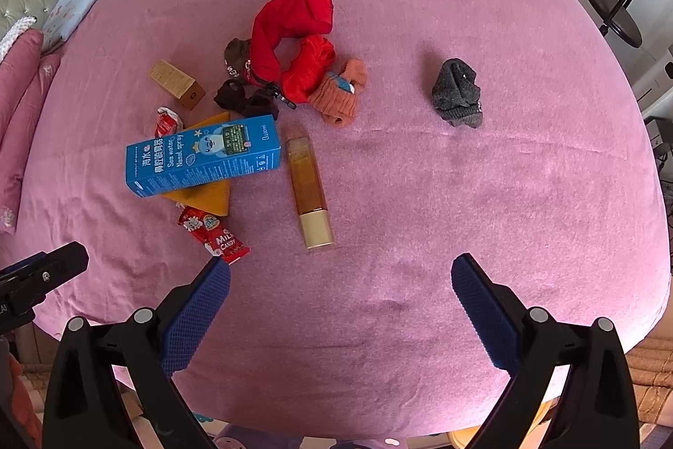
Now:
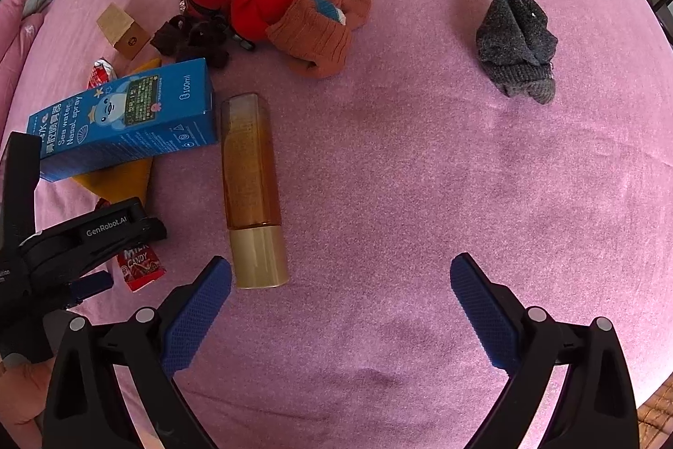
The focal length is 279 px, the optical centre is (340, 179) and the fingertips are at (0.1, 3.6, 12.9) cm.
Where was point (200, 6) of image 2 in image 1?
[261, 79]
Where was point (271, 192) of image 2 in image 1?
[321, 193]
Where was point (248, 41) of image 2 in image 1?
[293, 103]
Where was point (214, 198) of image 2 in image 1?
[280, 202]
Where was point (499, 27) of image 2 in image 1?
[444, 86]
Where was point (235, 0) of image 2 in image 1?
[283, 76]
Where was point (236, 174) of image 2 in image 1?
[301, 184]
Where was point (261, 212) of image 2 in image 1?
[319, 203]
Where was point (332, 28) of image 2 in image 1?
[348, 97]
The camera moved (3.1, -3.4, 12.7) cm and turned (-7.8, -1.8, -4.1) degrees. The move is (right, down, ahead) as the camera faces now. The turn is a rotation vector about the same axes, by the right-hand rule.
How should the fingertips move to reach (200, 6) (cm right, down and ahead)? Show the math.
In image 1: (261, 79)
Lens distortion: too large to triangulate
Estimated depth ≈ 15.8 cm
Right of the camera ≈ -10.4 cm
Down from the camera ≈ -12.9 cm
Offset = (right, down, depth) - fingertips = (-10.4, -12.9, 15.8) - (0.1, 3.6, 12.9) = (-10.5, -16.5, 2.9) cm
Between the fingers? no
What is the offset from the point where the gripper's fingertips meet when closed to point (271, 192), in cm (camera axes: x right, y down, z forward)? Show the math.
In image 1: (321, 193)
Lens distortion: small
Without the rotation = (321, 193) rotated by (7.8, 1.8, 4.1) degrees = (330, 154)
Shift in x = 330 - 271 = 59 px
Pixels from centre = 330 - 340 = -10 px
Depth = (focal length × move right - pixels from centre × move ahead) / shift = (279 × 3.1 - (-10) × 12.7) / 59 = (864.9 - (-127)) / 59 = 991.9 / 59 = 16.8 cm
Right of the camera = (x - centre x) × depth / focal length = (271 - 340) × 16.8 / 279 = -4.2 cm
Down from the camera = (y - centre y) × depth / focal length = (192 - 179) × 16.8 / 279 = 0.8 cm
Offset = (right, down, depth) - fingertips = (-4.2, 0.8, 16.8) - (0.1, 3.6, 12.9) = (-4.3, -2.8, 3.9) cm
Between the fingers? no
